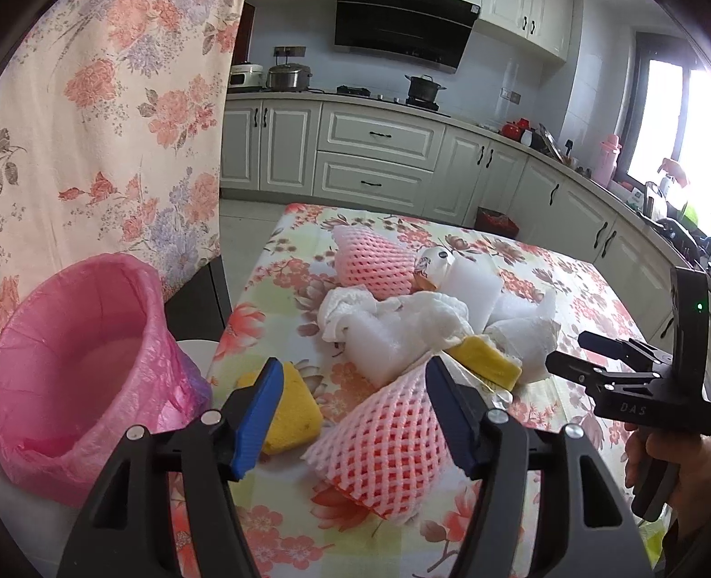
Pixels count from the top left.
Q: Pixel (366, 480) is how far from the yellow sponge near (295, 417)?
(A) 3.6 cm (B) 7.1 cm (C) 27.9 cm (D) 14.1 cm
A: (B) 7.1 cm
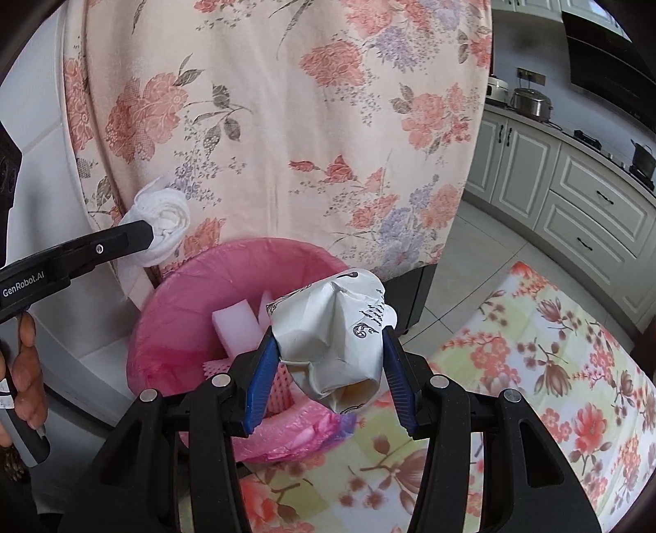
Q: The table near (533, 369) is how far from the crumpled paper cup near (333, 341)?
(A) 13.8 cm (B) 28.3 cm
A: (B) 28.3 cm
